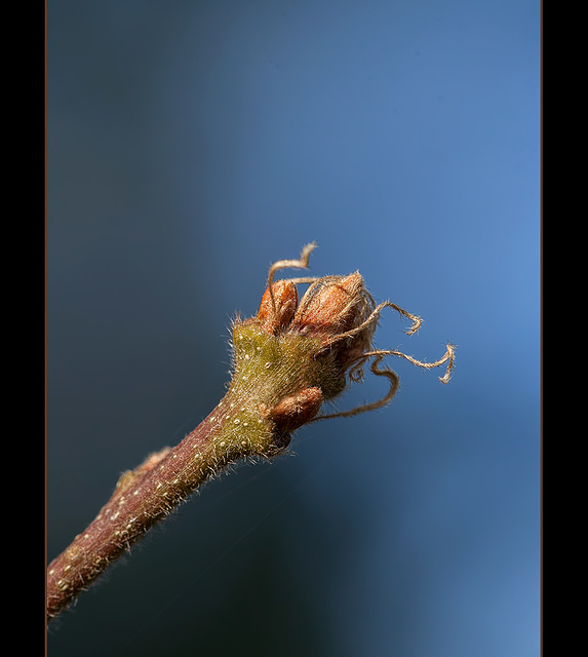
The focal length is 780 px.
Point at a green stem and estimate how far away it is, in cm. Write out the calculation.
Pixel: (191, 459)
Endpoints: (47, 598), (314, 340)
Apparent size = sqrt((314 - 47)**2 + (598 - 340)**2) = 371 px
Physical size ~ 2.0 cm
Depth = focal length * physical size / apparent size = 780 * 2.0 / 371 = 4.2 cm
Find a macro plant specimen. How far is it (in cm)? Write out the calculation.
Pixel: (249, 410)
Endpoints: (46, 591), (373, 299)
Apparent size = sqrt((373 - 46)**2 + (591 - 299)**2) = 438 px
Physical size ~ 2.5 cm
Depth = focal length * physical size / apparent size = 780 * 2.5 / 438 = 4.5 cm
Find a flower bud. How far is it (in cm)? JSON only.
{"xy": [338, 316], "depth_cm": 4.5}
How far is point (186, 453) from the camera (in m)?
0.04
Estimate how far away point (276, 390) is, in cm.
4.4
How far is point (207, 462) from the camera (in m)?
0.04
